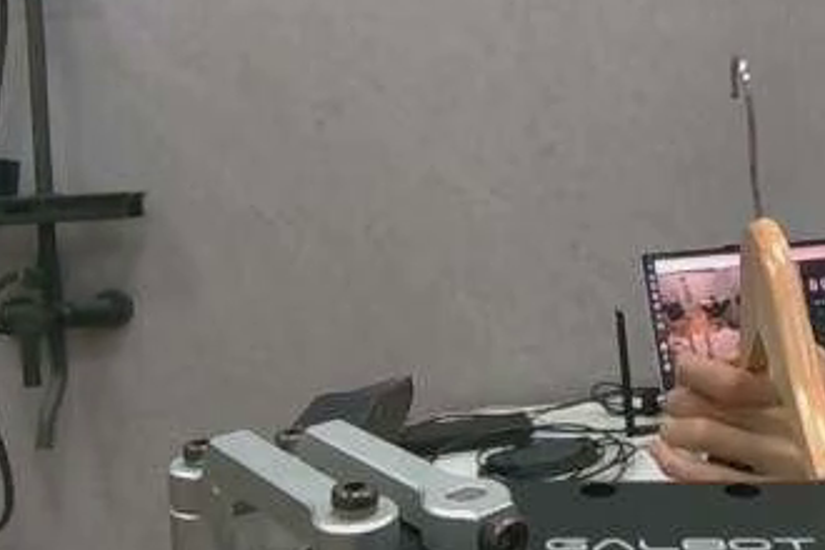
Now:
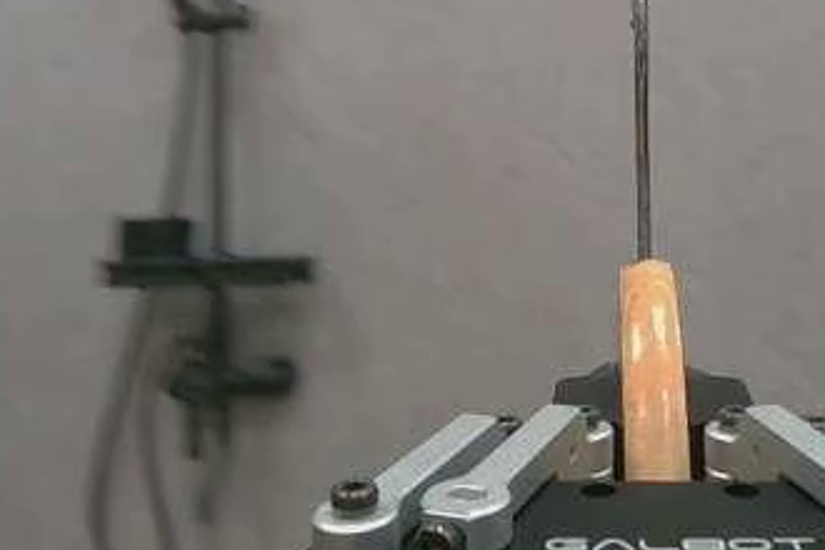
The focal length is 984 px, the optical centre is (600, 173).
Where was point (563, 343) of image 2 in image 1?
[387, 269]
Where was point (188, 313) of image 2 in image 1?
[17, 251]
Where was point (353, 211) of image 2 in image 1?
[179, 148]
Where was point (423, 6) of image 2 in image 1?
out of view
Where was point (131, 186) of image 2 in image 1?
out of view
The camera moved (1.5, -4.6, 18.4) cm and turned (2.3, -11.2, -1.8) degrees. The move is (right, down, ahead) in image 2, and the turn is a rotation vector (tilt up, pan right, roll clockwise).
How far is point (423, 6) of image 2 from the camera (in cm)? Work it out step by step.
Match in image 1: out of view, so can't triangulate
Depth by eye ~ 146.0 cm
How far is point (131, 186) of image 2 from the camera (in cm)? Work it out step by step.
Match in image 1: out of view, so can't triangulate
Depth by eye ~ 147.9 cm
